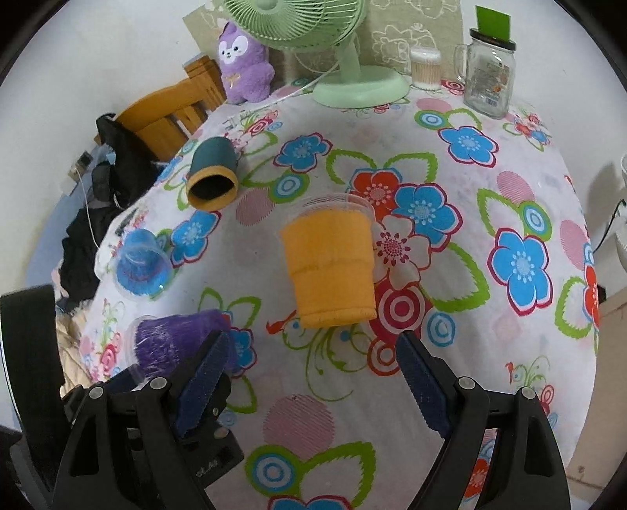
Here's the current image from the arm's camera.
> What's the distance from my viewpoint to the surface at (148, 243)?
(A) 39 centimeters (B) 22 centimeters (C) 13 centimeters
(B) 22 centimeters
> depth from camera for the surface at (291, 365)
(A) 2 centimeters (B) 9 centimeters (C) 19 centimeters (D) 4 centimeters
(C) 19 centimeters
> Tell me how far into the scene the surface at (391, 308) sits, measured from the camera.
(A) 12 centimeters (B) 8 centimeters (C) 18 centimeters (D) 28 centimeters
(C) 18 centimeters
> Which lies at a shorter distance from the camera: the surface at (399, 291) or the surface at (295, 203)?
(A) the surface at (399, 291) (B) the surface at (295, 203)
(A) the surface at (399, 291)
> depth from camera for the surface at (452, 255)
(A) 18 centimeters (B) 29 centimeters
(A) 18 centimeters
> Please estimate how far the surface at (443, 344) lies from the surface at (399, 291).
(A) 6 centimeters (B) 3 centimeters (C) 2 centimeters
(A) 6 centimeters
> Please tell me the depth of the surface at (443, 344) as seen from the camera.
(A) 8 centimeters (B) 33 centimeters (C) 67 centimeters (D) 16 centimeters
(D) 16 centimeters
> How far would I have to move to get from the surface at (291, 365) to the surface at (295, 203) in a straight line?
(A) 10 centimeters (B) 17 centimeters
(B) 17 centimeters
